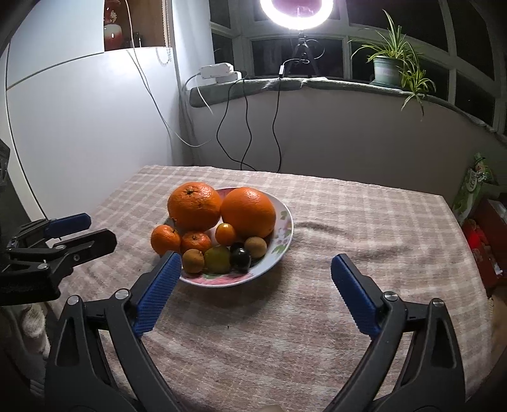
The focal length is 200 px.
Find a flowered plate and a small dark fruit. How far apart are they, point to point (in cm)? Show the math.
Flowered plate: at (280, 239), depth ≈ 22.5 cm
Small dark fruit: at (240, 258), depth ≈ 19.6 cm
Offset in the image plane ≈ 4.8 cm
Depth offset = 22.5 − 19.6 = 2.9 cm
Straight-line distance = √(offset in the image plane² + depth offset²) = √(4.8² + 2.9²) = 5.6 cm
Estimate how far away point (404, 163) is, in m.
0.523
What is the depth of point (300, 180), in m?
0.379
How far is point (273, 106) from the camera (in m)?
0.568
